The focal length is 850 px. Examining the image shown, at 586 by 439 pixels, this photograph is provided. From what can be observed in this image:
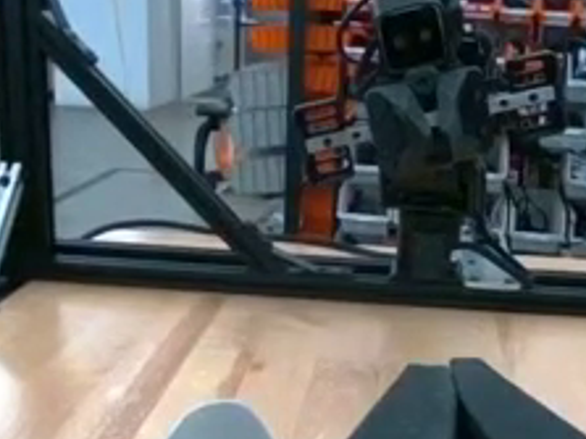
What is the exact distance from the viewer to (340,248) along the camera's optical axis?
841mm

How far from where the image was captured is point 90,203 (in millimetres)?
3493

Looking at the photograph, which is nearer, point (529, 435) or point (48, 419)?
point (529, 435)

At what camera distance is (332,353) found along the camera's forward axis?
2.063 ft

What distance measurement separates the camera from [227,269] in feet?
2.516

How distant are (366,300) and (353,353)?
115 millimetres

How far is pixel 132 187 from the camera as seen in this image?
12.024ft

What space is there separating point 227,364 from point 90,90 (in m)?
0.276

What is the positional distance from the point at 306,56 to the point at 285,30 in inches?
5.39

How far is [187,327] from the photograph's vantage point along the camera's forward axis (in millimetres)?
675

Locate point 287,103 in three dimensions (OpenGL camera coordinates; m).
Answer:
(-0.009, 0.349, -2.613)

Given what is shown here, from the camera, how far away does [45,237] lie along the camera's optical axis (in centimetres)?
77.3

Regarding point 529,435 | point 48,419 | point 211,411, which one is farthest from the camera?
point 48,419

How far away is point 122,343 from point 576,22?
179.0 cm

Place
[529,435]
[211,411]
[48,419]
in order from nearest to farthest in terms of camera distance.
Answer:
[529,435], [211,411], [48,419]

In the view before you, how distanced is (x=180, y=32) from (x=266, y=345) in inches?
184.93

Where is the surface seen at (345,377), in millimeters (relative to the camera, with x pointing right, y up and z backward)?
(38, -111, -593)

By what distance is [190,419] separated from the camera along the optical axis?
0.365m

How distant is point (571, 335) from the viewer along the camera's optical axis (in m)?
0.672

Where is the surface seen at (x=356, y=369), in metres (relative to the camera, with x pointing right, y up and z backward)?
(0.046, -0.107, -0.603)

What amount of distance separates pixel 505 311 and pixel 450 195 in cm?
11.1
